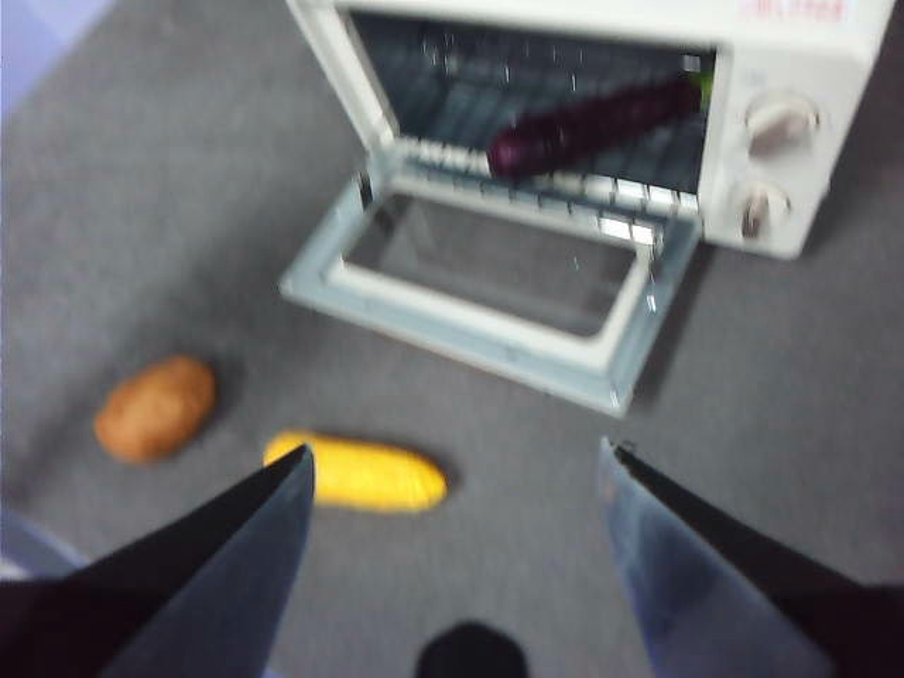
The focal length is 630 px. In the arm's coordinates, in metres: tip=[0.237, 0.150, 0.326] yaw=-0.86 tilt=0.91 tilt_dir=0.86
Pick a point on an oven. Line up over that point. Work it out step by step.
Oven: at (791, 85)
Spot straight below the gripper: (549, 627)
Gap right in the picture ≈ 0.148 m
Gap up in the picture ≈ 0.234 m
Picture right, in the arm's axes = (cos(yaw), sin(yaw)) = (cos(-0.86), sin(-0.86)) = (0.652, -0.758)
Picture up, in the arm's axes = (-sin(yaw), cos(yaw)) = (0.758, 0.652)
Move = gap right × picture right + gap up × picture up = 0.148 × (0.652, -0.758) + 0.234 × (0.758, 0.652) = (0.274, 0.040) m
New position = tip + move = (0.237, 0.150) + (0.274, 0.040) = (0.511, 0.190) m
Distance to move = √(0.274² + 0.040²) = 0.277 m
Already lined up (within 0.02 m)? 0.277 ≥ 0.02, so no
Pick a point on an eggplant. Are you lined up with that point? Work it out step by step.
Eggplant: at (593, 126)
Spot straight below the gripper: (549, 627)
Gap right in the picture ≈ 0.054 m
Gap up in the picture ≈ 0.297 m
Picture right, in the arm's axes = (cos(yaw), sin(yaw)) = (cos(-0.86), sin(-0.86)) = (0.652, -0.758)
Picture up, in the arm's axes = (-sin(yaw), cos(yaw)) = (0.758, 0.652)
Move = gap right × picture right + gap up × picture up = 0.054 × (0.652, -0.758) + 0.297 × (0.758, 0.652) = (0.260, 0.153) m
New position = tip + move = (0.237, 0.150) + (0.260, 0.153) = (0.497, 0.303) m
Distance to move = √(0.260² + 0.153²) = 0.302 m
Lined up (within 0.02 m)? 0.302 ≥ 0.02, so no
